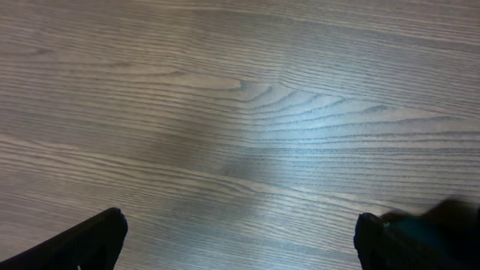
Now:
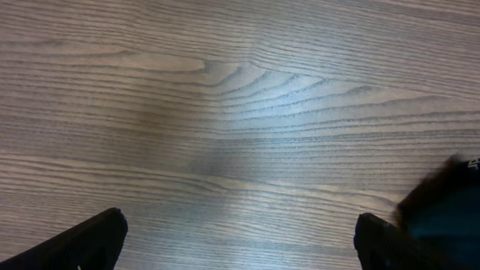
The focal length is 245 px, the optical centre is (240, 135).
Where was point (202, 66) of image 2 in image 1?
[239, 85]
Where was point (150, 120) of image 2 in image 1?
[193, 128]
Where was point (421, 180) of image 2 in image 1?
[439, 195]
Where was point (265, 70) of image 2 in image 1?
[292, 90]
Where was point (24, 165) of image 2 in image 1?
[90, 161]
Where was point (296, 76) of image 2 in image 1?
[319, 95]
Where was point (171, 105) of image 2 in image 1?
[211, 116]
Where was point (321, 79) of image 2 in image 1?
[341, 98]
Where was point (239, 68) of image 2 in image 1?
[270, 88]
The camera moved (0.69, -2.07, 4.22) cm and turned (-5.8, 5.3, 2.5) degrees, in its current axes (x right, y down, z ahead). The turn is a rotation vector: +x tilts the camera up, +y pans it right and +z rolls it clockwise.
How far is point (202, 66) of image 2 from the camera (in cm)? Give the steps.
Match in image 1: (239, 85)
Lens distortion: small
With the camera's turn undone = (239, 85) rotated by (5.8, -5.3, -2.5) degrees = (213, 59)
Parallax in x = 213 - 202 = 11 px
Pixels from centre = 213 - 240 = -27 px
Depth = (focal length · move right - pixels from centre · move ahead) / parallax = (245 · 0.69 - (-27) · 4.22) / 11 = (169.05 - (-113.94)) / 11 = 282.99 / 11 = 25.7 cm
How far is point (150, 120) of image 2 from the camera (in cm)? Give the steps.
Match in image 1: (193, 128)
Lens distortion: small
With the camera's turn undone = (193, 128) rotated by (5.8, -5.3, -2.5) degrees = (168, 105)
Parallax in x = 168 - 150 = 18 px
Pixels from centre = 168 - 240 = -72 px
Depth = (focal length · move right - pixels from centre · move ahead) / parallax = (245 · 0.69 - (-72) · 4.22) / 18 = (169.05 - (-303.84)) / 18 = 472.89 / 18 = 26.3 cm
